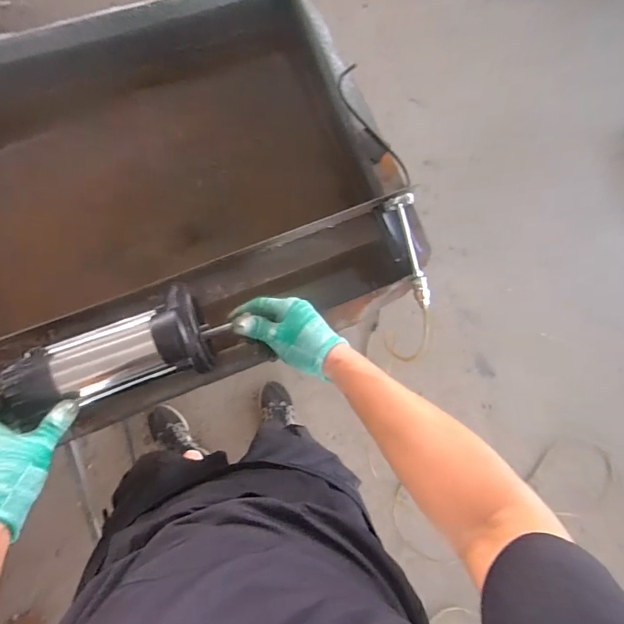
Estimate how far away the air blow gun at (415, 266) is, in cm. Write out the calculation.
Edge pixels: (402, 194), (423, 310)
Real span ≈ 18.1 cm
Span in the image = √((423 − 402)² + (310 − 194)²) = 118 px
Focal length ≈ 390 px
Depth = focal length × real span ÷ span in the image = 390 × 18.1 ÷ 118 = 59.8 cm
